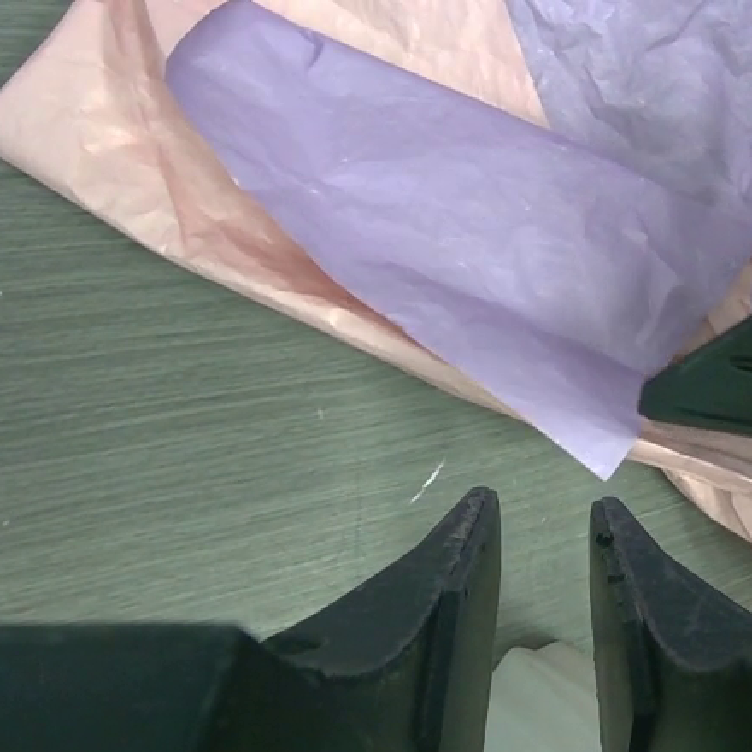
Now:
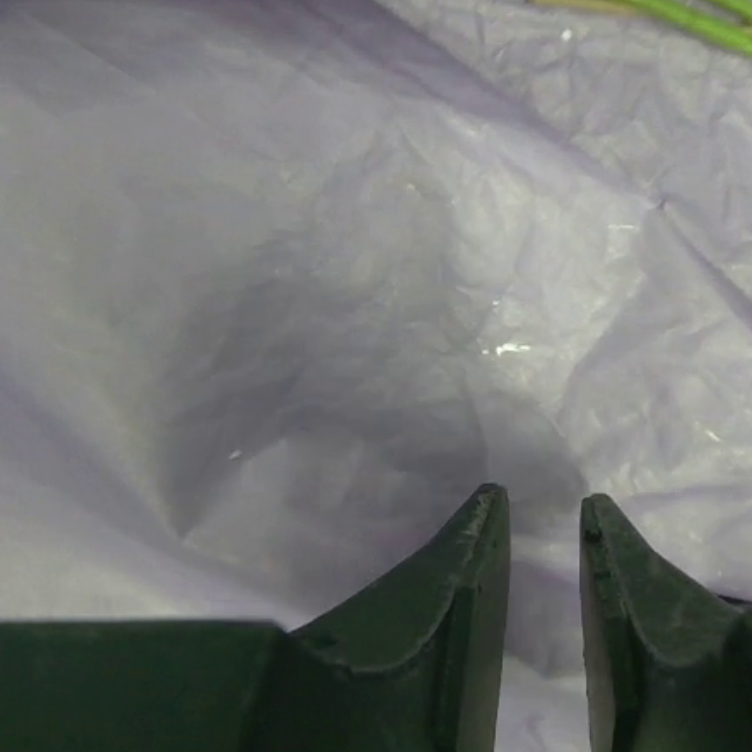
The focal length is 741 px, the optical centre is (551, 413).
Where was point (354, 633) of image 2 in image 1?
on the gripper
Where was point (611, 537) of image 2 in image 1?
on the gripper
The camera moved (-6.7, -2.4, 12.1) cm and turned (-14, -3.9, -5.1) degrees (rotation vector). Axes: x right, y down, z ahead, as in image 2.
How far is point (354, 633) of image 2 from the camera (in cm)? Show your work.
In image 1: it moves with the camera, so can't triangulate
Depth by eye ~ 7.7 cm
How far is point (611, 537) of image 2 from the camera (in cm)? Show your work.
In image 1: it moves with the camera, so can't triangulate
Depth by eye ~ 11.1 cm
